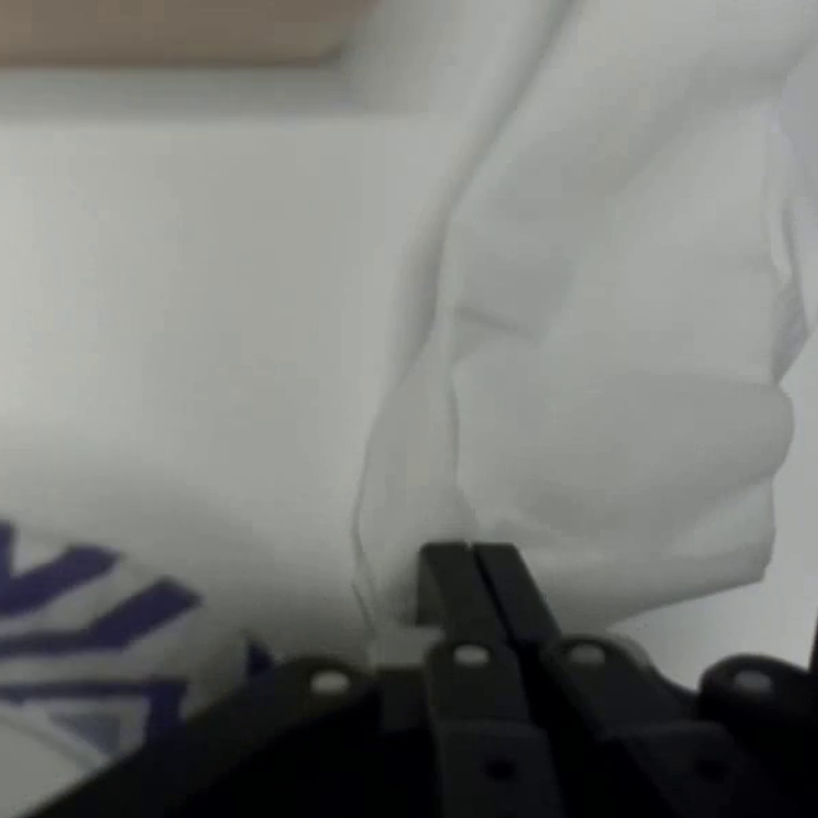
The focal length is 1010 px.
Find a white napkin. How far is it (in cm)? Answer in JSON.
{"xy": [584, 418], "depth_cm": 17.7}
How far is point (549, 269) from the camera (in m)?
0.180
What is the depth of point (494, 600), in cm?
14.7
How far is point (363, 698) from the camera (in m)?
0.119
